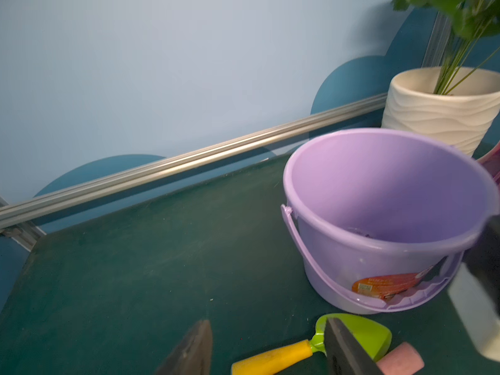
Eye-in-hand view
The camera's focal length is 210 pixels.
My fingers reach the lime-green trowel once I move 0.130 m right, 0.167 m down and 0.103 m forward.
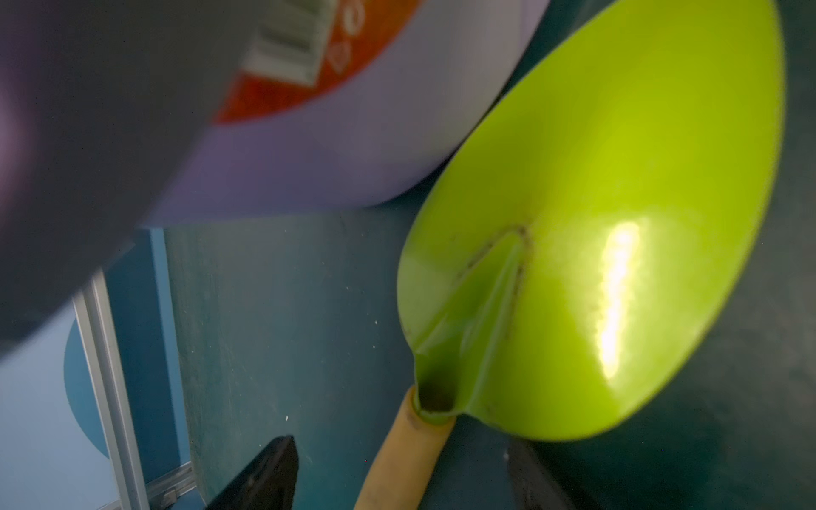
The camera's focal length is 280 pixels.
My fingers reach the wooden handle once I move 0.001 m left, 0.015 m down and 0.001 m back.
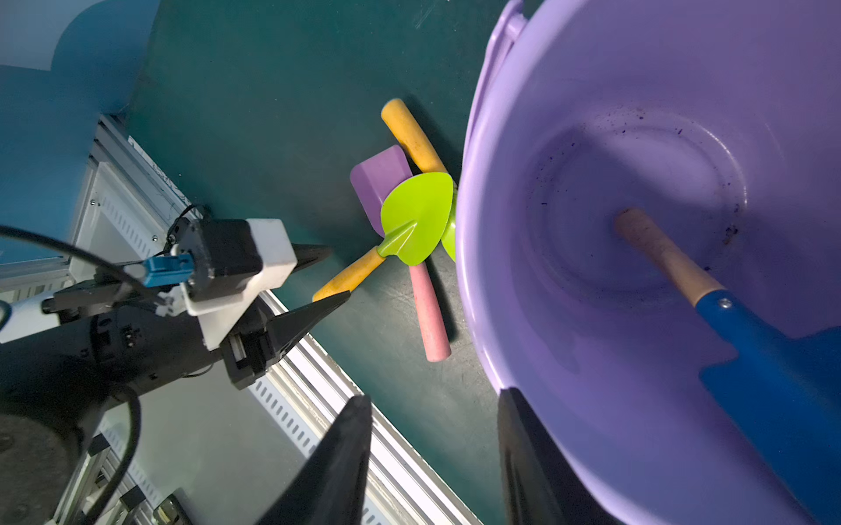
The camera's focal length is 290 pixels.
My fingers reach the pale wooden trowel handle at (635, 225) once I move 0.156 m right, 0.004 m up and 0.139 m forward.
